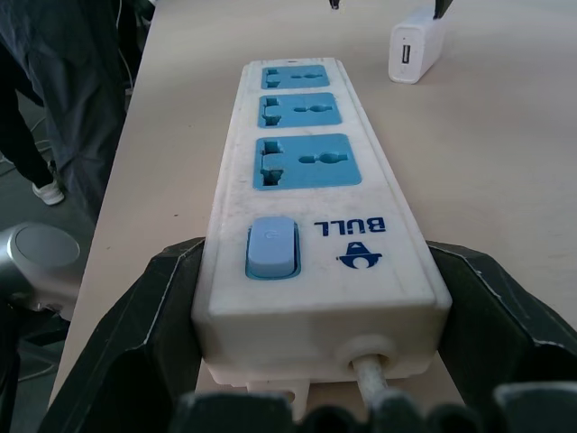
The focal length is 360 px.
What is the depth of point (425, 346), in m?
0.079
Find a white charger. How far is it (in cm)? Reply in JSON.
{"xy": [417, 36], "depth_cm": 20.2}
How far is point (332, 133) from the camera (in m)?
0.129
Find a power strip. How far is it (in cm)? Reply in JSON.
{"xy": [319, 279], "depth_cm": 7.6}
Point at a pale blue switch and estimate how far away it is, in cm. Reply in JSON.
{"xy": [271, 256], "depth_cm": 7.8}
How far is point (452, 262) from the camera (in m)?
0.076
